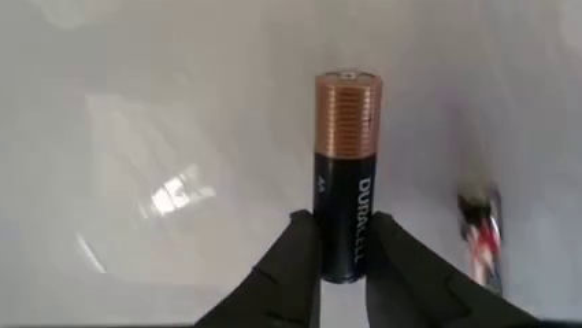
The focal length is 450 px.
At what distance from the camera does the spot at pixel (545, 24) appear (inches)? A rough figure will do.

~4 inches.

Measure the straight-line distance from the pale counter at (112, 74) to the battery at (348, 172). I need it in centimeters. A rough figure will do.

~10 centimeters.

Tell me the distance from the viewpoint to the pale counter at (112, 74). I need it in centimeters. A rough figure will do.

~16 centimeters.

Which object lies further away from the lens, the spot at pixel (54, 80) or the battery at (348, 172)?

The spot at pixel (54, 80).

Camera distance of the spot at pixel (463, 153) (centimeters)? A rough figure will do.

~12 centimeters.

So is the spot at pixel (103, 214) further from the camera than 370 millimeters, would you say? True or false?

False.

